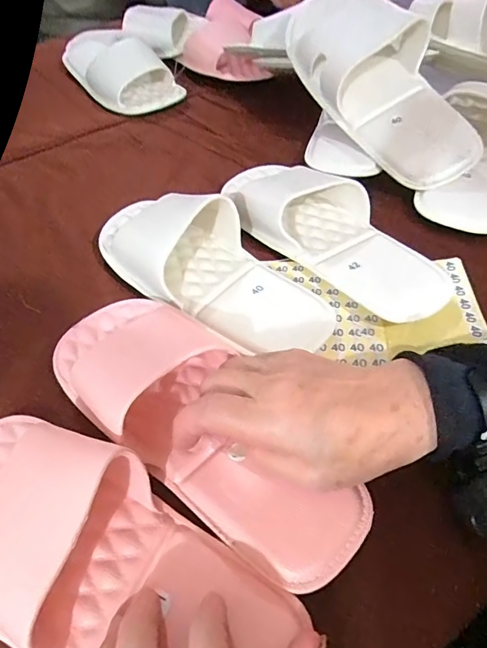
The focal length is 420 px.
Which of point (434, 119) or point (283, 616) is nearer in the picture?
point (283, 616)

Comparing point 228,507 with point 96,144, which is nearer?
point 228,507

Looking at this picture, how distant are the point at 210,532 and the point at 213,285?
0.187 m

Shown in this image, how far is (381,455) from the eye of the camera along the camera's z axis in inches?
8.30

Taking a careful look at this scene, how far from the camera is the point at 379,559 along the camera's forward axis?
0.766 feet

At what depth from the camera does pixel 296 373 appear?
0.226m

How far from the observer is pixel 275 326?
317mm

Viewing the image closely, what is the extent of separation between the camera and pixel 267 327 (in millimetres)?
316

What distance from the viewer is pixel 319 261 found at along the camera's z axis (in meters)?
0.367

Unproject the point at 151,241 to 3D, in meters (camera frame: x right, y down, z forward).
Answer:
(-0.077, -0.069, 0.354)

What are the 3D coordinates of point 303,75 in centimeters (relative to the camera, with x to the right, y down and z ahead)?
(6.9, -28.6, 48.8)

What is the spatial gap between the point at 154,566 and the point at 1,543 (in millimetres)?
78

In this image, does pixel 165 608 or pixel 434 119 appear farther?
pixel 434 119

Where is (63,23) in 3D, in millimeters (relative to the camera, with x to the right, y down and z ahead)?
(-843, -1410, 1988)

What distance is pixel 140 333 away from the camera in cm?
29.4

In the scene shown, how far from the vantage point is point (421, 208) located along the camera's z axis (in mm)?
405

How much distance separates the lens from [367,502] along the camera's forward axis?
239mm

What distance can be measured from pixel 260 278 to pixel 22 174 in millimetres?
334

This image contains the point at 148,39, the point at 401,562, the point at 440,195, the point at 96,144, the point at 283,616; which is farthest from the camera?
the point at 148,39

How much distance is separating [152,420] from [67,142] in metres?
0.420

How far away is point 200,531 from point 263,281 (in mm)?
192

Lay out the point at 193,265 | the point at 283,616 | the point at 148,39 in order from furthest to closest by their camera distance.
the point at 148,39
the point at 193,265
the point at 283,616

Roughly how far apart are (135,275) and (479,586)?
12.29 inches
